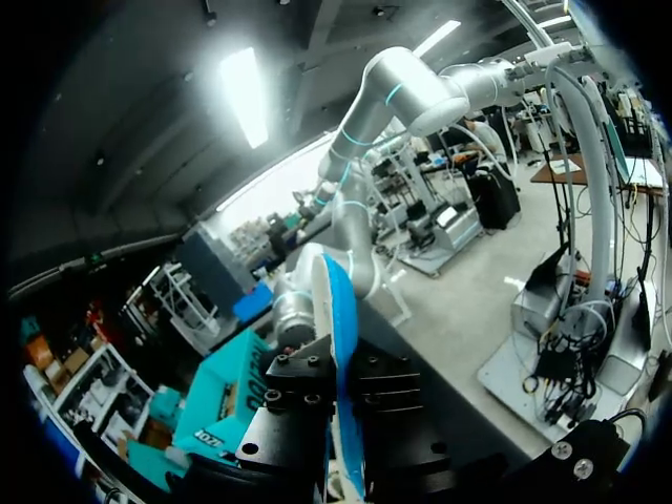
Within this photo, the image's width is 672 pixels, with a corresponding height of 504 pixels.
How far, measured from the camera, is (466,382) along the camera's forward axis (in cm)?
88.4

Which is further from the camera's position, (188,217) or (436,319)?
(188,217)

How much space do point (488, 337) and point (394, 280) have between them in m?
1.22

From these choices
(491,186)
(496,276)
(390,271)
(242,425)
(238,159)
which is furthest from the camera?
(238,159)

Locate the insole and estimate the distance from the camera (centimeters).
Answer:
(340, 357), 9.0 centimeters

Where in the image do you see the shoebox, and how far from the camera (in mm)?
(226, 404), 580 mm

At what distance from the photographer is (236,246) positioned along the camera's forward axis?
4922mm

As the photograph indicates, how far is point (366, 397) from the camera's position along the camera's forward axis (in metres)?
0.07

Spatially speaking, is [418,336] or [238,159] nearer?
[418,336]

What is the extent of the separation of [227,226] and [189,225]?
1.01 meters

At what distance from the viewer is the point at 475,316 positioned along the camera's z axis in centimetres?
121.4

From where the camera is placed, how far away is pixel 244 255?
16.456 feet

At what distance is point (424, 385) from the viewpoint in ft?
1.16

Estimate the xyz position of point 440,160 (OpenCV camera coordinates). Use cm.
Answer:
(102.7, -103.7, 200.9)

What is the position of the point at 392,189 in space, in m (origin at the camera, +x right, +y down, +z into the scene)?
(0.903, -1.264, 3.852)

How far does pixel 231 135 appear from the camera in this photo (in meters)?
3.11

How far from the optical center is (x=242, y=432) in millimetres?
322

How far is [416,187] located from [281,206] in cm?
370.1

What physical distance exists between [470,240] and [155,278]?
487.1 centimetres
